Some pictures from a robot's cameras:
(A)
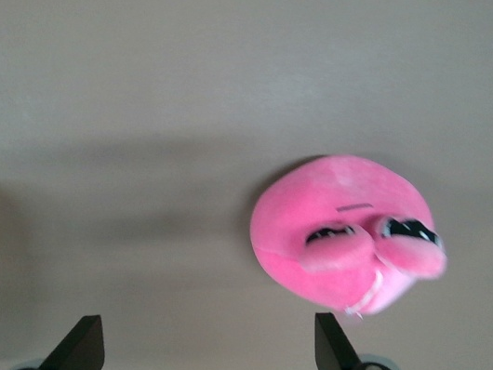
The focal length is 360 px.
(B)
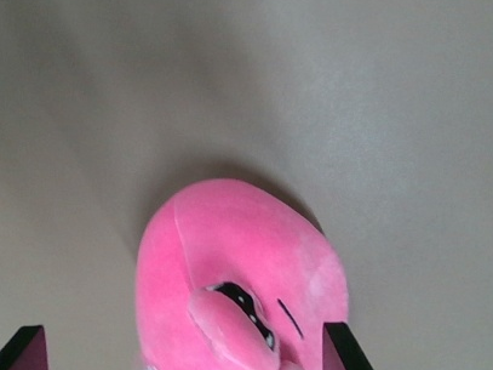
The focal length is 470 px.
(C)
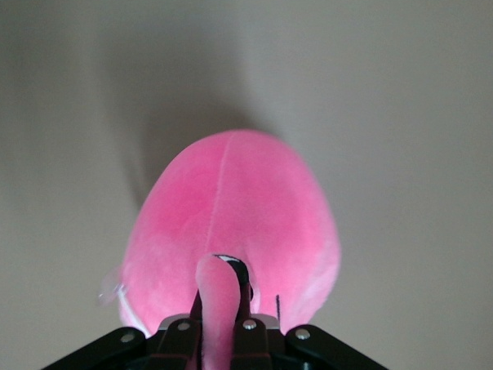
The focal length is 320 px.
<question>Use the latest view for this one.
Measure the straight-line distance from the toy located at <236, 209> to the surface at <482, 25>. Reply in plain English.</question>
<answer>Taking depth into account, the toy located at <236, 209> and the surface at <482, 25> are 13.1in apart.</answer>
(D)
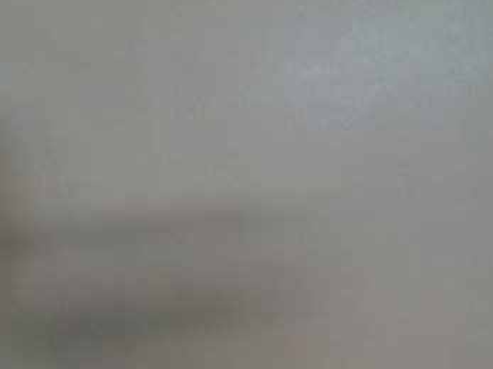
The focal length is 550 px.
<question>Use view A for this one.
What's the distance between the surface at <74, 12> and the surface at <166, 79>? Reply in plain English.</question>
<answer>As the crow flies, the surface at <74, 12> to the surface at <166, 79> is 5.1in.</answer>
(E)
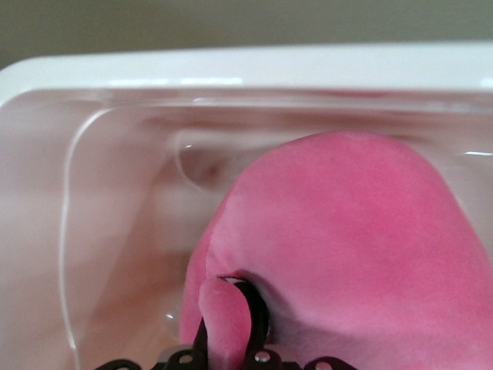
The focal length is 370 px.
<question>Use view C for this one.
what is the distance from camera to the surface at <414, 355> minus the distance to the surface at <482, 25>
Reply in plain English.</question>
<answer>The range offset of the surface at <414, 355> beyond the surface at <482, 25> is 3.0in.</answer>
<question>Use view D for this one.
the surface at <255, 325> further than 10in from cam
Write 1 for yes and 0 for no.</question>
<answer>1</answer>
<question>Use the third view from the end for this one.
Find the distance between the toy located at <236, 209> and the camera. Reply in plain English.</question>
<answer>The distance from the camera to the toy located at <236, 209> is 7.2in.</answer>
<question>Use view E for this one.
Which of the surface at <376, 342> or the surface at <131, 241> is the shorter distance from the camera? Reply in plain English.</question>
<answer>Of the surface at <376, 342> and the surface at <131, 241>, the one in front from the camera's view is the surface at <376, 342>.</answer>
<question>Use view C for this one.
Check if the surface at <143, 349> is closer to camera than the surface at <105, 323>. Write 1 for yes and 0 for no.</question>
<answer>1</answer>
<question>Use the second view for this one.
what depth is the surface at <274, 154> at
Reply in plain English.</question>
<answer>By my estimate, the surface at <274, 154> is 15.8in from the camera.</answer>
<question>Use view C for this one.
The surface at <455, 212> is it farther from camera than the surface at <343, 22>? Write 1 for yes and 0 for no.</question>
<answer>1</answer>
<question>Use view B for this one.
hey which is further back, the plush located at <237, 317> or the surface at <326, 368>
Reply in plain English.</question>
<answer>When the plush located at <237, 317> and the surface at <326, 368> are compared by camera distance, the farther is the plush located at <237, 317>.</answer>
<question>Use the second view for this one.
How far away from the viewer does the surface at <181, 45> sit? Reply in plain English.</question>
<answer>The surface at <181, 45> is at a depth of 15.1in.</answer>
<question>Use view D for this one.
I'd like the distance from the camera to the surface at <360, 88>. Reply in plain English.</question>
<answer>Along the camera's viewing axis, the surface at <360, 88> is 21.5in out.</answer>
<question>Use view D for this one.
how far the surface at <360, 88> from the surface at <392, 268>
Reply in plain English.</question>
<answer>From the surface at <360, 88> to the surface at <392, 268> it is 7.3in.</answer>
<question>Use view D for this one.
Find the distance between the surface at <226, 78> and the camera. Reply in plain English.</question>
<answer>Along the camera's viewing axis, the surface at <226, 78> is 21.9in out.</answer>
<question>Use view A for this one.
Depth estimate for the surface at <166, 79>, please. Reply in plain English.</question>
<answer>The surface at <166, 79> lies at roughly 16.7in from the camera.</answer>
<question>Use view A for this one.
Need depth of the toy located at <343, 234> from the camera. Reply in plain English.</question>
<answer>The scene depth at the toy located at <343, 234> is 11.5in.</answer>
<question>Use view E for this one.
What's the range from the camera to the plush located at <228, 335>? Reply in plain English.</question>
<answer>By my estimate, the plush located at <228, 335> is 4.9in from the camera.</answer>
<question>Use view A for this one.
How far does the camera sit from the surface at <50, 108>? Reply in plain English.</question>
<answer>The surface at <50, 108> appears at a camera distance of 16.9in.</answer>
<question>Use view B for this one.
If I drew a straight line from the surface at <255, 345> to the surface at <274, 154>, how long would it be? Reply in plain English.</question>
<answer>Measured in 3D, the distance from the surface at <255, 345> to the surface at <274, 154> is 7.4in.</answer>
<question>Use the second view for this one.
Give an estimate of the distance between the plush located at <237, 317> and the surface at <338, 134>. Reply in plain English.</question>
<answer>The distance separating the plush located at <237, 317> and the surface at <338, 134> is roughly 7.8in.</answer>
